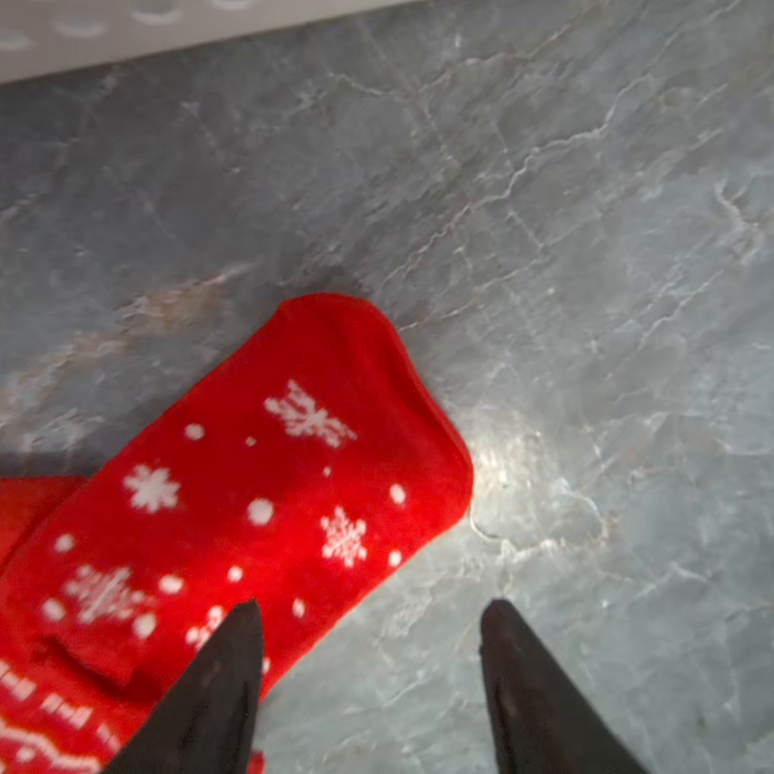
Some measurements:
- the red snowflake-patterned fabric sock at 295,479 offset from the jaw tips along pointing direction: 2.9 cm
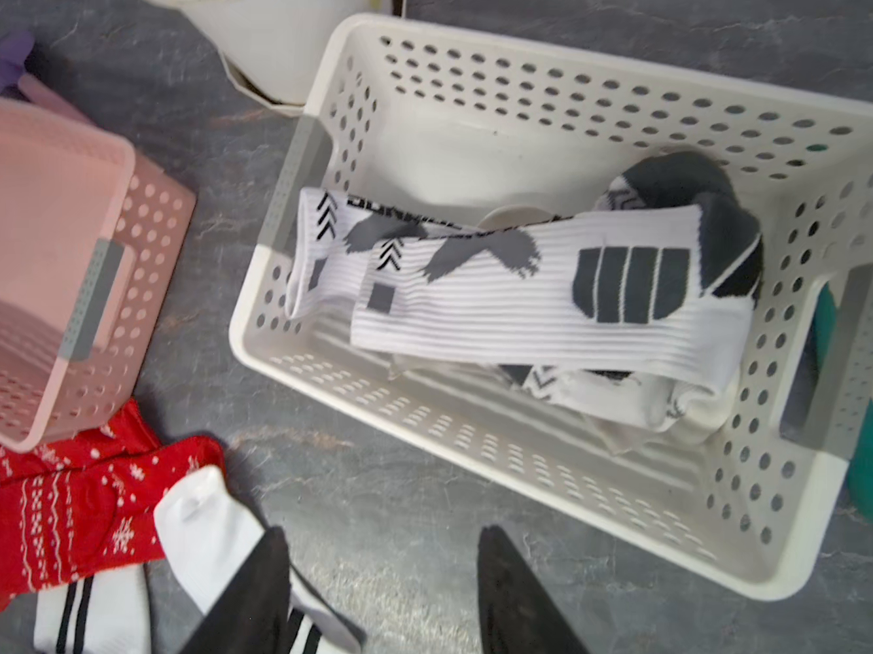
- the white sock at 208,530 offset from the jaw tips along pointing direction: 15.3 cm
